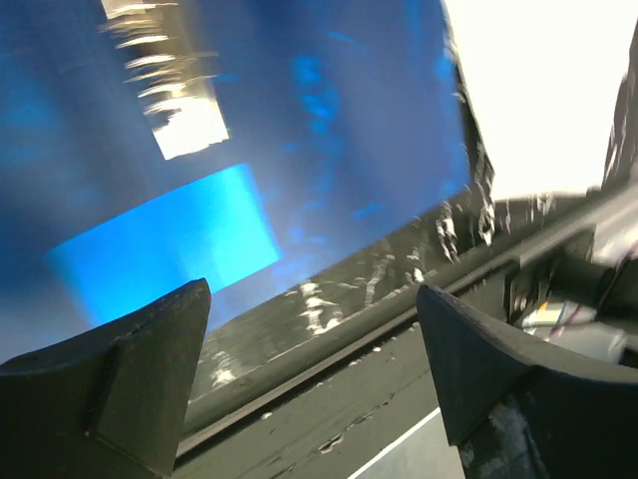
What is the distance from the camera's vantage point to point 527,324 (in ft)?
1.60

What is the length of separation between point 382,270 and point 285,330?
0.322ft

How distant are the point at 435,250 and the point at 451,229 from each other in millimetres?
27

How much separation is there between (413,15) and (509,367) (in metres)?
0.28

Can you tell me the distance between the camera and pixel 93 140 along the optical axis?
7.66 inches

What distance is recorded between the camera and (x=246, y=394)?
287mm

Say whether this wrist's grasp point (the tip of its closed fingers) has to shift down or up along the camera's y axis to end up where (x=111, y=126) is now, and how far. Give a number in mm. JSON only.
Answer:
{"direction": "up", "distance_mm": 79}

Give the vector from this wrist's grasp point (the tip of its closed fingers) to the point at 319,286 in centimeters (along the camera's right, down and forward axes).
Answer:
(0.1, 1.4, 14.9)

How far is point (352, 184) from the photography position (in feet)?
0.95

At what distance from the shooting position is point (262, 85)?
0.23 m

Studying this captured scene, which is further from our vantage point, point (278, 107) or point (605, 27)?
point (605, 27)

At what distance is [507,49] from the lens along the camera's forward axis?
351mm

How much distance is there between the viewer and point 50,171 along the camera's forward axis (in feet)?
0.62

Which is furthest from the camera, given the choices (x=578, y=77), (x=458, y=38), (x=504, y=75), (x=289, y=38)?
(x=578, y=77)

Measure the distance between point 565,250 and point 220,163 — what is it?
1.476 feet

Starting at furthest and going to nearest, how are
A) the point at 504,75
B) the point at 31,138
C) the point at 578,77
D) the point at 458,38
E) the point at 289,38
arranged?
the point at 578,77
the point at 504,75
the point at 458,38
the point at 289,38
the point at 31,138

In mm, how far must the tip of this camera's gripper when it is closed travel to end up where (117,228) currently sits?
127

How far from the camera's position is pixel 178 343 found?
116mm

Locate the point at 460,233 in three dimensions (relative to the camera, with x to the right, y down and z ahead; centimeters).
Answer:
(13.6, -1.0, 37.8)

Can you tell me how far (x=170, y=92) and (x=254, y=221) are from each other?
89 millimetres

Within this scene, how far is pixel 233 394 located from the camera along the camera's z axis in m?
0.28

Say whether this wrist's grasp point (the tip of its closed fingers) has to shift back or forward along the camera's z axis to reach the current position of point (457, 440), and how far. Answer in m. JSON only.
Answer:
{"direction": "back", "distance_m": 0.038}

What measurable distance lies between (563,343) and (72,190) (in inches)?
25.43

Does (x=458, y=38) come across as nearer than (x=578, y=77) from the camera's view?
Yes

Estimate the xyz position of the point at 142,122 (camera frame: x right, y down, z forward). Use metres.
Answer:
(-0.095, -0.064, 0.204)

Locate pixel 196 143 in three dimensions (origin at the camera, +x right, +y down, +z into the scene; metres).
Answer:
(-0.071, -0.057, 0.222)
